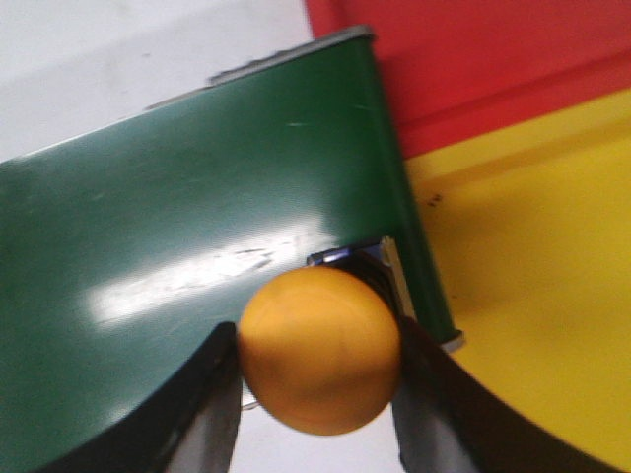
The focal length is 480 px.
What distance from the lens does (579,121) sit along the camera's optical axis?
0.26 metres

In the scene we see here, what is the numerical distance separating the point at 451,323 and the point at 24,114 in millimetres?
292

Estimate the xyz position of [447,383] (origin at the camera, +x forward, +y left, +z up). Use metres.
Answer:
(0.083, -0.023, -0.027)

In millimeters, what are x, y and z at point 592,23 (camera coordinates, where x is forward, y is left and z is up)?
(285, -163, 118)

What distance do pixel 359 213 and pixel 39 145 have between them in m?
0.22

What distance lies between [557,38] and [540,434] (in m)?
0.28

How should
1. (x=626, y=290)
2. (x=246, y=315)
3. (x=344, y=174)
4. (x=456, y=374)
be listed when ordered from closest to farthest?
(x=456, y=374), (x=246, y=315), (x=344, y=174), (x=626, y=290)

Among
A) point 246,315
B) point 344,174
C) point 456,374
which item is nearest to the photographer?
point 456,374

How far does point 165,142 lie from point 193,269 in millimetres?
62

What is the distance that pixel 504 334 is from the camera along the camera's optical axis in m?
0.28

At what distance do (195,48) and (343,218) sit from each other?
0.529 ft

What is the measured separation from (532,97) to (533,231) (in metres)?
0.08

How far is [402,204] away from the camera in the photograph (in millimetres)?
227

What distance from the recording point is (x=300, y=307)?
0.11 m

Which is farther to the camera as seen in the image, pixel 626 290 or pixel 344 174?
pixel 626 290

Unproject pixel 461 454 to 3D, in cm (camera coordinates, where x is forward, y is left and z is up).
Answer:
(6.9, -2.1, -3.2)

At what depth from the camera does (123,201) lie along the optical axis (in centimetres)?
23.5

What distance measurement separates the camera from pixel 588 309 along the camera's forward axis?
0.921 feet

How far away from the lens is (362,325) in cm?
10.4

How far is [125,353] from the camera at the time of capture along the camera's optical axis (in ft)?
0.77

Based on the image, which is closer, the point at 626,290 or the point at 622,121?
the point at 622,121

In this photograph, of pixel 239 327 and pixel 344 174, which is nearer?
pixel 239 327

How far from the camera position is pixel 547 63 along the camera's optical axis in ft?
0.93
